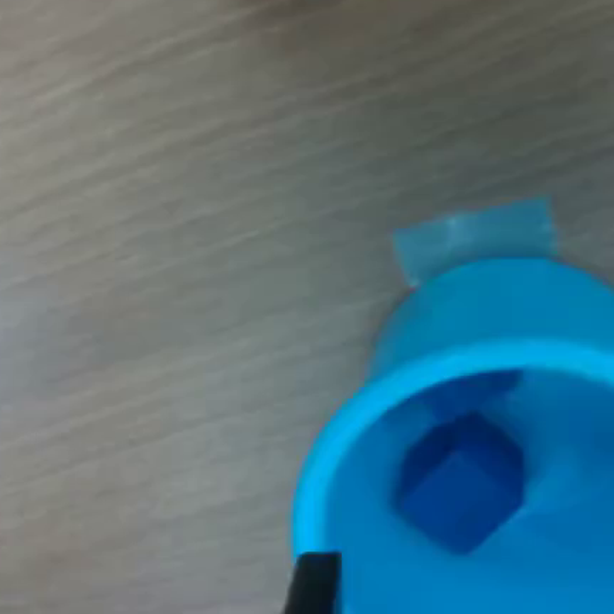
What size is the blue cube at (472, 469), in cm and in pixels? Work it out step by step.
Actual size ≈ 3.7 cm
Edges: (415, 527), (507, 435)
Size in the image = √((507 − 415)² + (527 − 435)²) = 130 px
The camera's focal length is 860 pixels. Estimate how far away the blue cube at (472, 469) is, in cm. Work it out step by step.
Depth = focal length × actual size / size in the image = 860 × 3.7 / 130 = 24.5 cm
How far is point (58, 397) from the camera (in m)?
0.272
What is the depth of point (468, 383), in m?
0.232
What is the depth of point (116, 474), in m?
0.281
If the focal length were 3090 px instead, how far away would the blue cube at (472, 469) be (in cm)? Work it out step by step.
Depth = focal length × actual size / size in the image = 3090 × 3.7 / 130 = 87.9 cm
